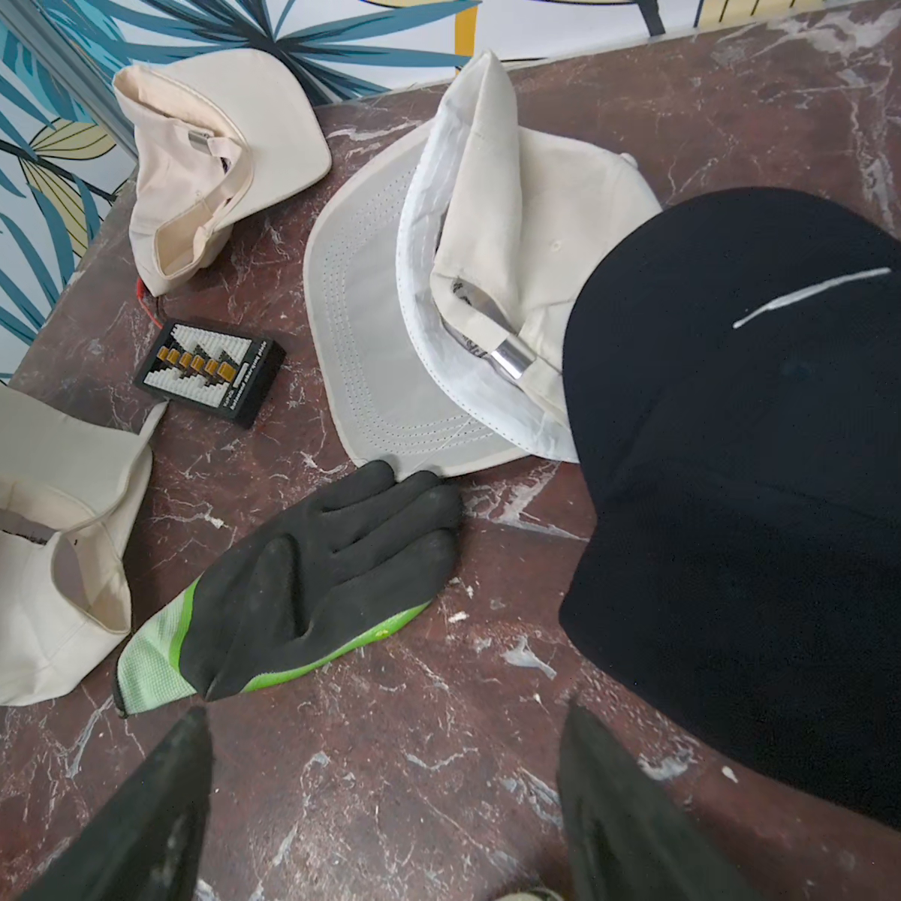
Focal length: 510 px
[request] Is the glove positioned on the right or on the left of the black cap at [841, 589], as seen in the image?
[reply] Left.
[request] So to get the black cap at [841, 589] to the glove, are we moving it closer to the camera or farther from the camera?
[reply] Farther.
